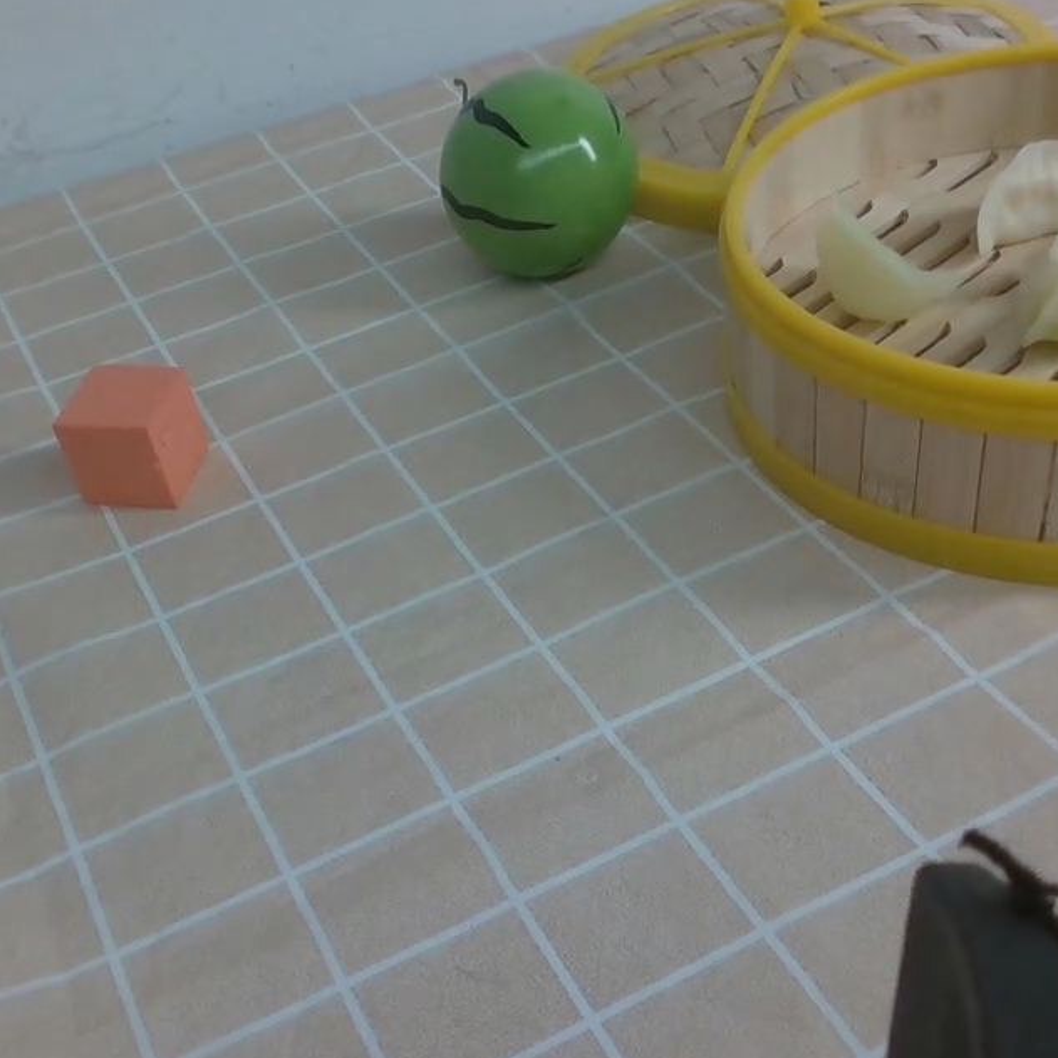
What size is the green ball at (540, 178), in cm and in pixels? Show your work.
Actual size ≈ 7.6 cm
Edges: (492, 82), (584, 265)
Apparent size = √((584 - 492)² + (265 - 82)²) = 205 px
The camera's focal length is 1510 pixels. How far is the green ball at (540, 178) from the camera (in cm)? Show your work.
Distance from the camera = focal length × actual size / apparent size = 1510 × 7.6 / 205 = 56.0 cm
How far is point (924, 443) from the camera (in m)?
0.43
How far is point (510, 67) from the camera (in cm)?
76.6
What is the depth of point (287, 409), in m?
0.56
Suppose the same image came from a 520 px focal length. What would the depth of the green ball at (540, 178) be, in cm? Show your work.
Distance from the camera = focal length × actual size / apparent size = 520 × 7.6 / 205 = 19.3 cm
